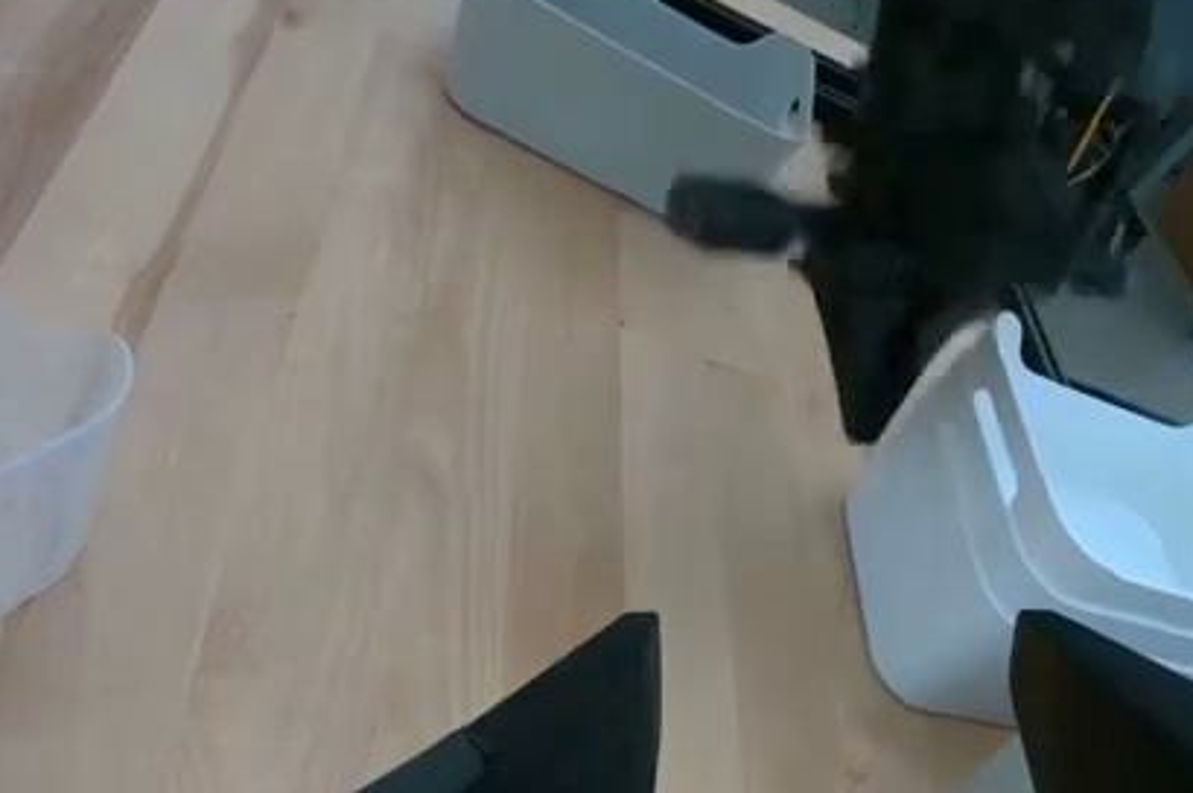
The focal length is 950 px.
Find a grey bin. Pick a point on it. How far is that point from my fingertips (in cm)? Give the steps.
Where the fingertips would meet: at (833, 647), depth: about 10.9 cm
Grey bin: at (628, 91), depth: about 48.2 cm
Forward = object depth - fingertip depth = 48.2 - 10.9 = 37.3 cm
Right of the fingertips: about -6.8 cm
Down from the fingertips: about -21.9 cm
Straight-line distance = sqrt(forward^2 + right^2 + down^2) = sqrt(37.3^2 + (-6.8)^2 + (-21.9)^2) = 43.8 cm
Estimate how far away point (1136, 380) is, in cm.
269.8
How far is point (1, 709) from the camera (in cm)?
24.9
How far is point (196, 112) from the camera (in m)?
0.41
